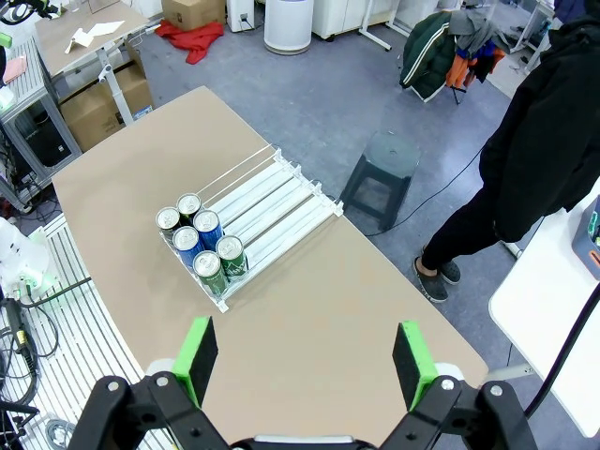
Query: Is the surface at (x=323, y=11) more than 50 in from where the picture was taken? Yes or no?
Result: yes
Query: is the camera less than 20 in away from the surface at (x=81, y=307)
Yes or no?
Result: no
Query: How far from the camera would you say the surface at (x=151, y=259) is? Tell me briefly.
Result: 29.5 in, roughly.
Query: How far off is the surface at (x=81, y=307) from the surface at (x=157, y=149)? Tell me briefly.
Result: 20.0 in
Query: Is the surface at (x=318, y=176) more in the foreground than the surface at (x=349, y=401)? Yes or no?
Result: no
